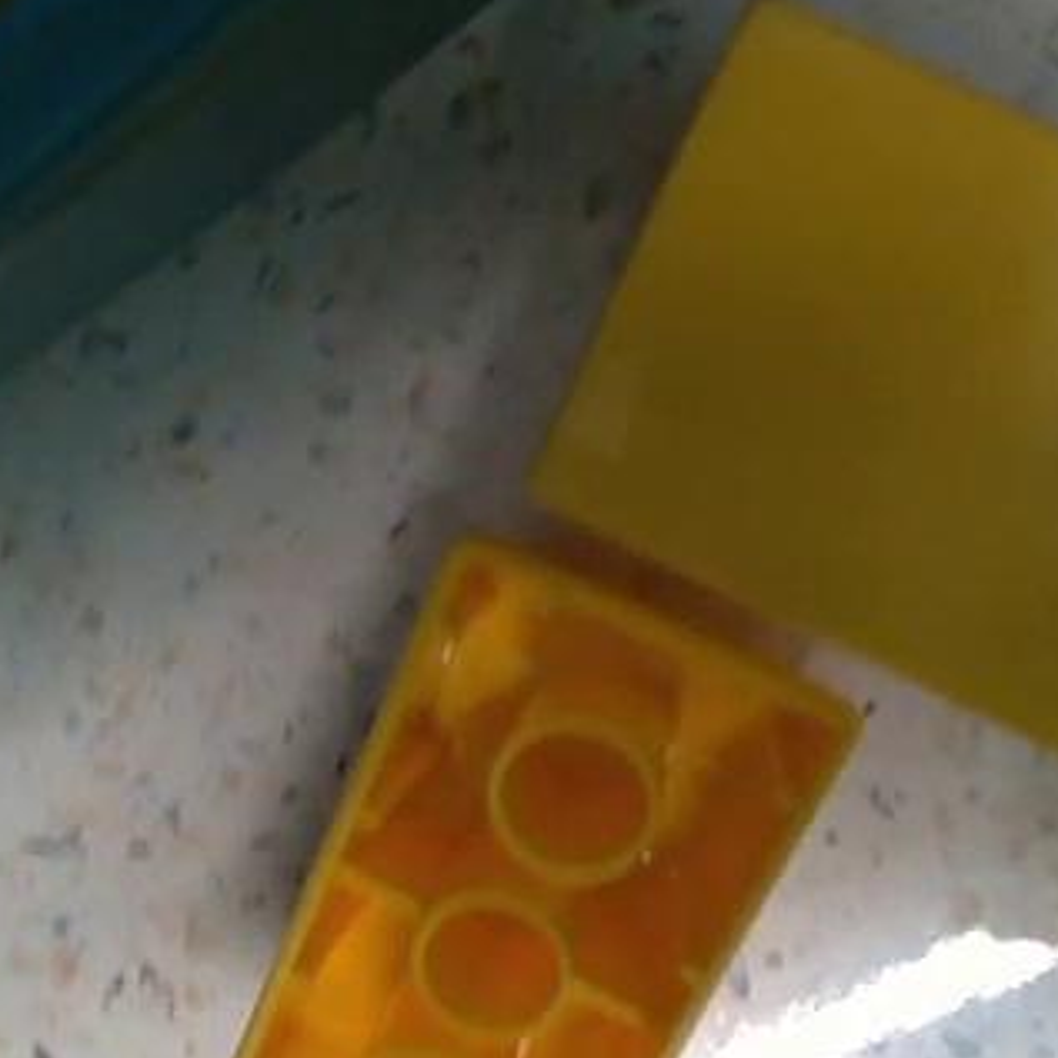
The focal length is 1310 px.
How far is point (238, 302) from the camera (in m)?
0.114
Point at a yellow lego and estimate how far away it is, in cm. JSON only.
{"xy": [585, 785], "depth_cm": 9.9}
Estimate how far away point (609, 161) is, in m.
0.105
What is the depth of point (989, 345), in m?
0.074
